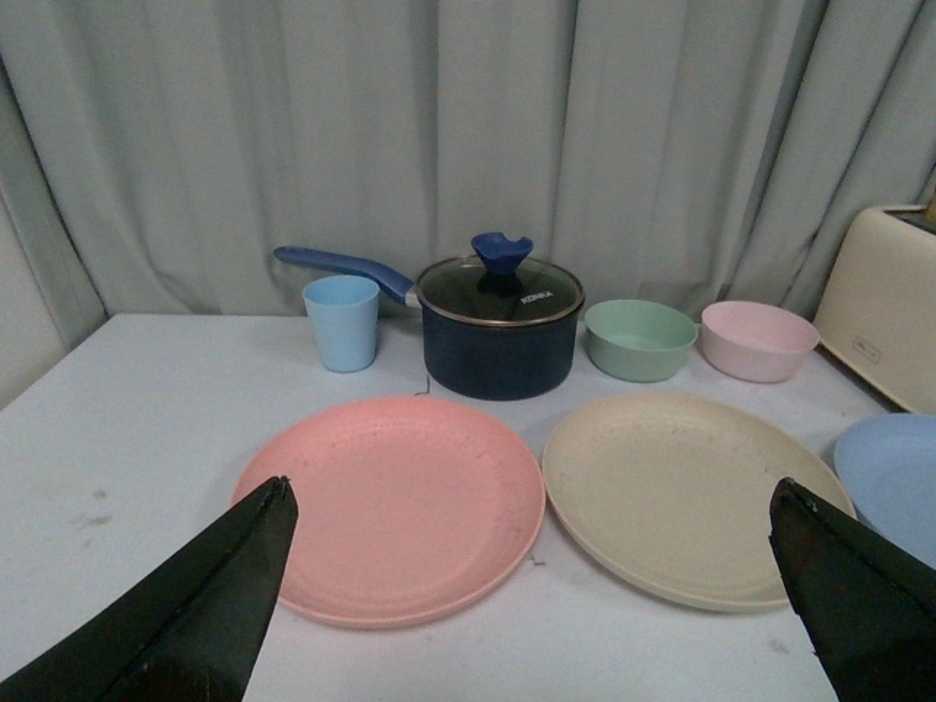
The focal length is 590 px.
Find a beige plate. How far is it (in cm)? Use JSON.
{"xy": [661, 478], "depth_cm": 47.3}
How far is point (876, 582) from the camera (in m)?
0.076
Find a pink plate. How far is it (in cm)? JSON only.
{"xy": [420, 493], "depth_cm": 45.9}
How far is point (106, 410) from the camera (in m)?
0.547
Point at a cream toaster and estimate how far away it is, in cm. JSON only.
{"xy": [875, 315], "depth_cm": 59.0}
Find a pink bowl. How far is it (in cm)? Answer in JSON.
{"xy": [768, 335], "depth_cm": 66.7}
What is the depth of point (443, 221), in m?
0.627
